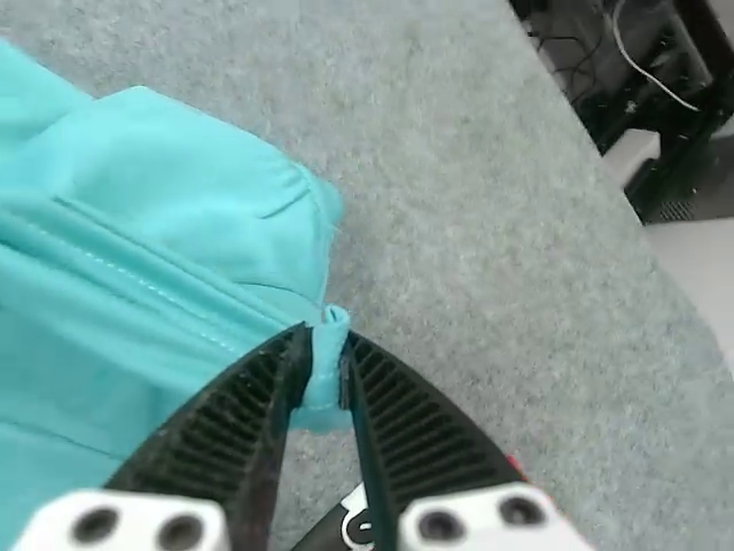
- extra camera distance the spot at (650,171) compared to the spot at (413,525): 39 inches
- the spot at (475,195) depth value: 12 inches
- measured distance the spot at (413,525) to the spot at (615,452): 13 inches
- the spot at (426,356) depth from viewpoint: 12 inches
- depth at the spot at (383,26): 11 inches
